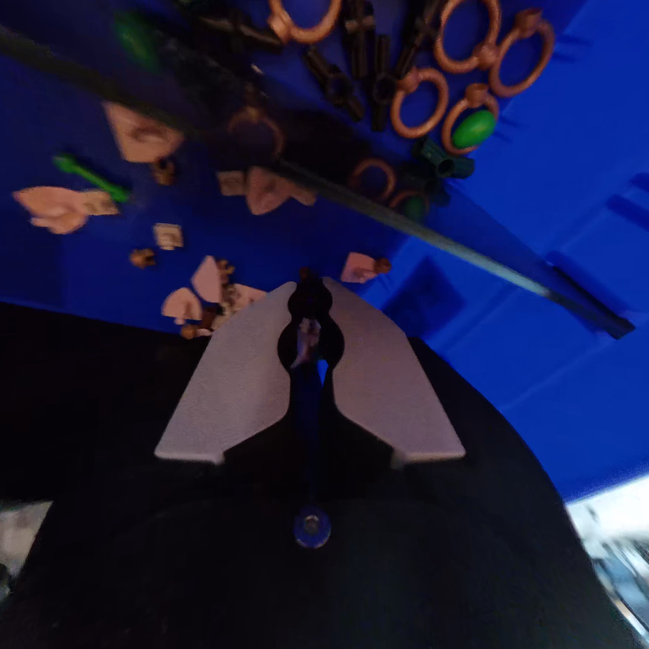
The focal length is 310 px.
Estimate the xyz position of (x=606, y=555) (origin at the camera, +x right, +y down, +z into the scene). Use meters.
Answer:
(2.679, 2.188, 3.210)

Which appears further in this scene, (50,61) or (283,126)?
(283,126)

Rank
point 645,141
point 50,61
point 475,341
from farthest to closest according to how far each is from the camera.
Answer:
point 475,341 → point 645,141 → point 50,61

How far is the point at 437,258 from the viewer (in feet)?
0.41

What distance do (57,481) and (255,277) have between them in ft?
0.32

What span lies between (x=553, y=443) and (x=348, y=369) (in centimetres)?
5.6

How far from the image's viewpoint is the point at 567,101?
92mm

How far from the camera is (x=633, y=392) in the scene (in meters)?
0.07

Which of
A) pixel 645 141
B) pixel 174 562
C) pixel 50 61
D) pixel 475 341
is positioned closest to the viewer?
pixel 50 61

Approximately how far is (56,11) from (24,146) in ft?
0.27

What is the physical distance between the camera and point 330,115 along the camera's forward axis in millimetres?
96

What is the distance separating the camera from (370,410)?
2.91 inches

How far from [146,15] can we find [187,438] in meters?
0.10

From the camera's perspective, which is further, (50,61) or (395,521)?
(395,521)

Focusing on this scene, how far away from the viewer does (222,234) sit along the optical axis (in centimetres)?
12.1

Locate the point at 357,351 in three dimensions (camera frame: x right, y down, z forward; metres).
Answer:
(0.009, 0.007, 0.090)

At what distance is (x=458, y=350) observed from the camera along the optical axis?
0.367 ft

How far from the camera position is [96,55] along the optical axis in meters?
0.03

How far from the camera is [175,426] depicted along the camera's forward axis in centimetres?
6.9

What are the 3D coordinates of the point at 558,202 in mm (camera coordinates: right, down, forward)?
(67, -35, 91)

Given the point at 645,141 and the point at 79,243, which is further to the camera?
the point at 79,243

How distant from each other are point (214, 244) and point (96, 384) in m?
0.07

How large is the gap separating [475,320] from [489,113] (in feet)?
0.22
